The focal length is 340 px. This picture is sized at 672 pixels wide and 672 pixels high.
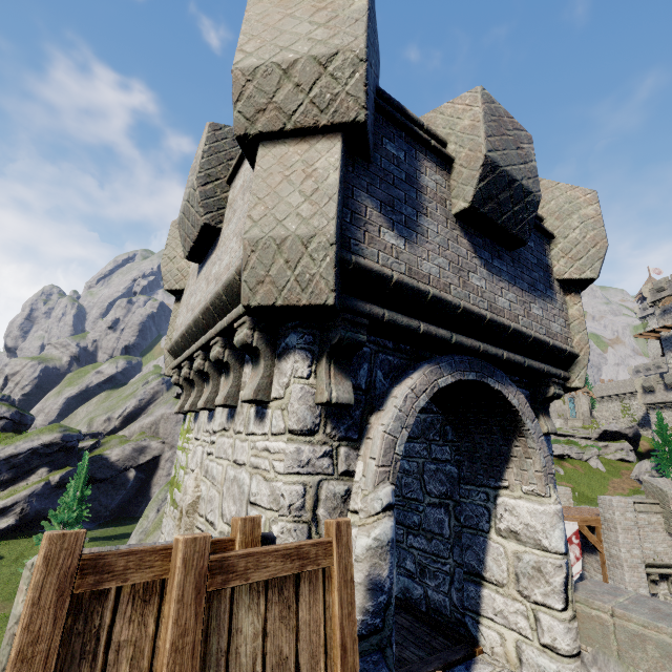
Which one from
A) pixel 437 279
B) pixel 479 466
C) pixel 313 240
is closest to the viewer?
pixel 313 240

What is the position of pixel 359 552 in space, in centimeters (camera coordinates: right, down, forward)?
(20, 187, 289)

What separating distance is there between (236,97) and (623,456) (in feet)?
223

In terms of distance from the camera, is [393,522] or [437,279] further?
[437,279]

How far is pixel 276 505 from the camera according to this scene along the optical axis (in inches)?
114

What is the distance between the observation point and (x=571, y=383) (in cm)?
543

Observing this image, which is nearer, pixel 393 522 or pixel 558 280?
pixel 393 522

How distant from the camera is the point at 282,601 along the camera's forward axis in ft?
6.53

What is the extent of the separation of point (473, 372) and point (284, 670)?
3.44 m

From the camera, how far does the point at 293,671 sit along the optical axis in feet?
6.21

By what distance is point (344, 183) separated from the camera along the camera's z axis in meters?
3.35

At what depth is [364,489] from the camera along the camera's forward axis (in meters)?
3.11

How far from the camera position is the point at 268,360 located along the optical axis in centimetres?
345

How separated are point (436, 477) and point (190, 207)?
20.6 ft

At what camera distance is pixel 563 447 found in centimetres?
4900

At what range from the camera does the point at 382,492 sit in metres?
3.10

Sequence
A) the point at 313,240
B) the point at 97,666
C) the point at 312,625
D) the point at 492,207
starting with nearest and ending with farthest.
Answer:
the point at 97,666 < the point at 312,625 < the point at 313,240 < the point at 492,207

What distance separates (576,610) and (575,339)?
3824 millimetres

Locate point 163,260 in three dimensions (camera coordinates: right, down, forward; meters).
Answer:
(-3.87, -1.68, 7.53)

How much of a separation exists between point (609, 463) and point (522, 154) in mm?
62884

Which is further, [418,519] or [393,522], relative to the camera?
[418,519]

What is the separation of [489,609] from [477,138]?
6.56m

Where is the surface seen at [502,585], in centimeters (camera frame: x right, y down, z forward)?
(240, 359, 484)
